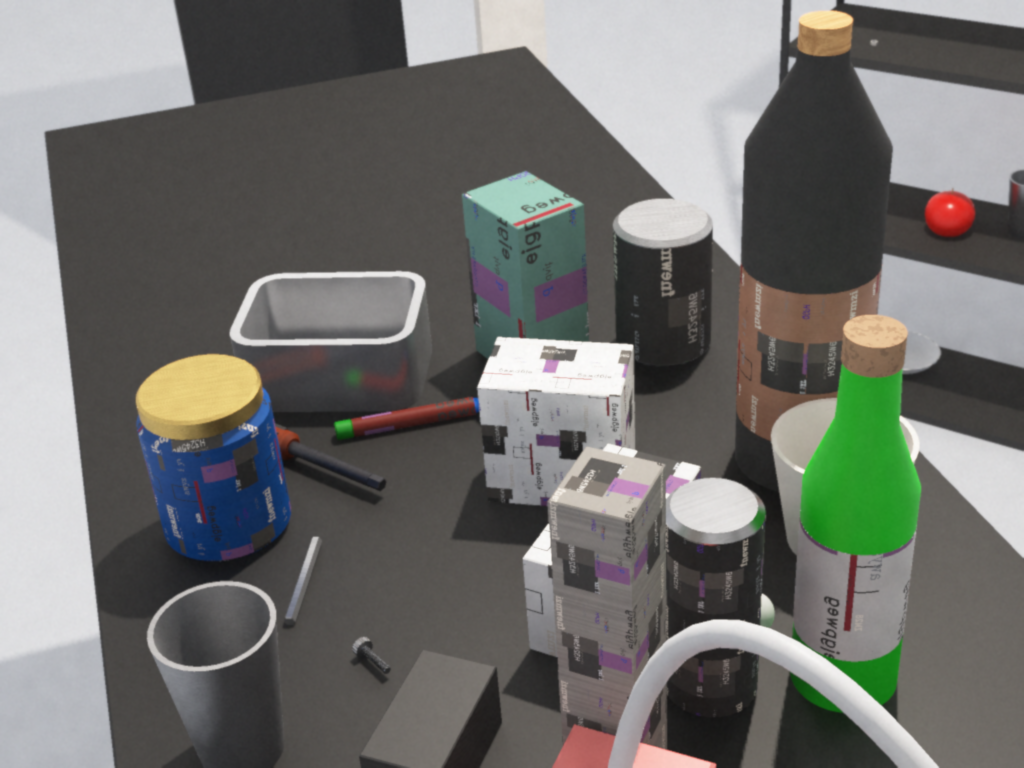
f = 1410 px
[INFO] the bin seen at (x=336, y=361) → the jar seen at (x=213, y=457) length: 7.2 inches.
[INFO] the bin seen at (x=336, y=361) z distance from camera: 40.8 inches.
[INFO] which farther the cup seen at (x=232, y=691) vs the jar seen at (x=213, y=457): The jar.
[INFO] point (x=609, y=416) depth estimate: 35.4 inches.
